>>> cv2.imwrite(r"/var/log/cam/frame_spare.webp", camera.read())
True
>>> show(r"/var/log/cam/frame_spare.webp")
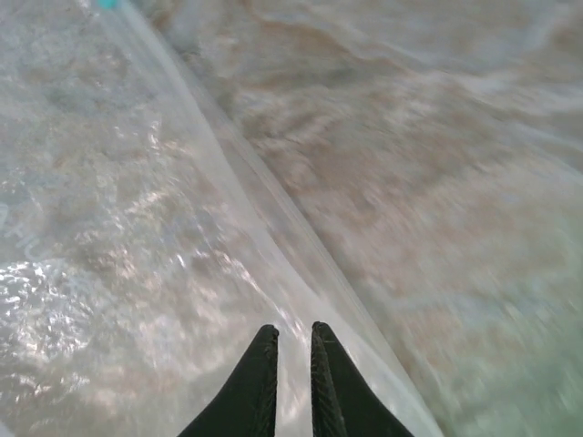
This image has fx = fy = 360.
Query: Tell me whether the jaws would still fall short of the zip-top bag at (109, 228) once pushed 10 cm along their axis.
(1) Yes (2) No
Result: 2
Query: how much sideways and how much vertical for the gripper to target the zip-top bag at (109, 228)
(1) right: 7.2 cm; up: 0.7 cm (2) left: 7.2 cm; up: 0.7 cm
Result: 2
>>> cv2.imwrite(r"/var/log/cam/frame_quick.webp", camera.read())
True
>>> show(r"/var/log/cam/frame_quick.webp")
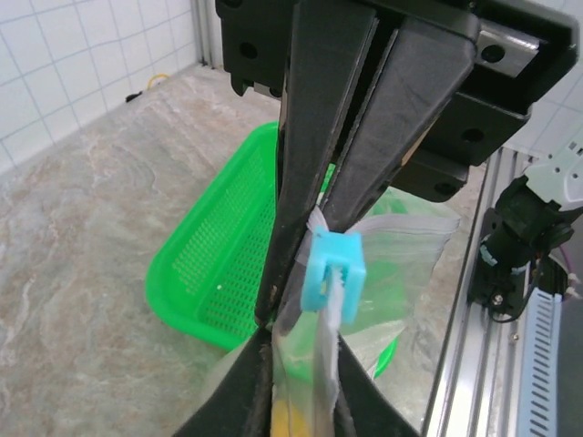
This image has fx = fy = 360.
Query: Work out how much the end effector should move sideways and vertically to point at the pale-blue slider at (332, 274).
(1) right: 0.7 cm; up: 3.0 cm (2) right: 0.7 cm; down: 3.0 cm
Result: 1
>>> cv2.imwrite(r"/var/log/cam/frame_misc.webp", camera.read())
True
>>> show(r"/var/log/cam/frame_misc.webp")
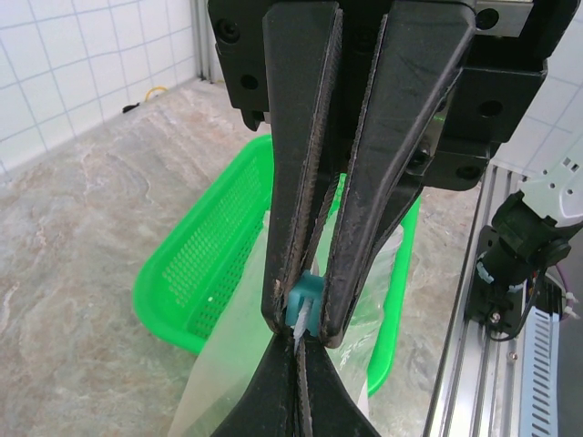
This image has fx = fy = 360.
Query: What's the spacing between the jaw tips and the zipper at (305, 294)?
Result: 2.0 cm
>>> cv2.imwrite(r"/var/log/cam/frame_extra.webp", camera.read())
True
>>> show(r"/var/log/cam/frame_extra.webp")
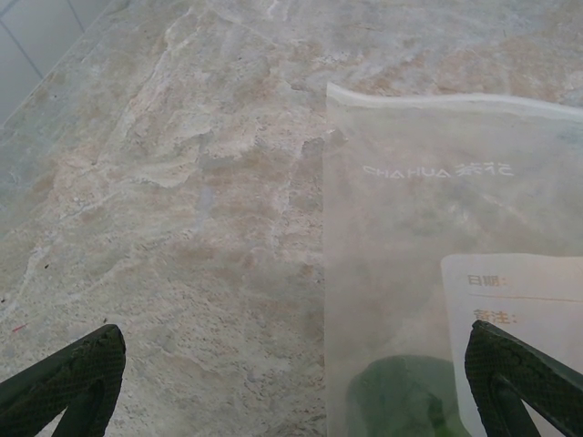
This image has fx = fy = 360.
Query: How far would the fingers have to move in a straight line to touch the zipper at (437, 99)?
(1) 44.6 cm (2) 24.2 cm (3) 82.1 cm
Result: 2
